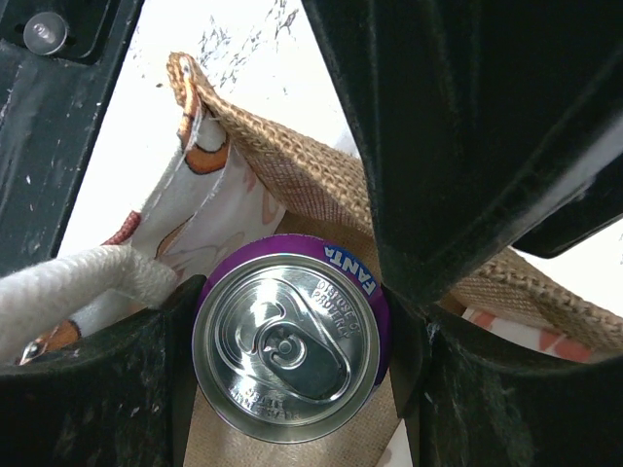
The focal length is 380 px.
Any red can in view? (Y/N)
N.
Distance from camera: which is greater, pixel (219, 44) or pixel (569, 303)?
pixel (219, 44)
How far do you reckon pixel (310, 56) is from pixel (99, 428) (centimetres)? Digits only.
23.4
Is the purple Fanta can near (287, 355) nearer to the camera than pixel (387, 139), or the other way round?
pixel (387, 139)
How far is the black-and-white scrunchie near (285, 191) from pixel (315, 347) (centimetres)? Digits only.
Not visible.
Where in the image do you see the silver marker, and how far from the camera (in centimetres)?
Not in frame.
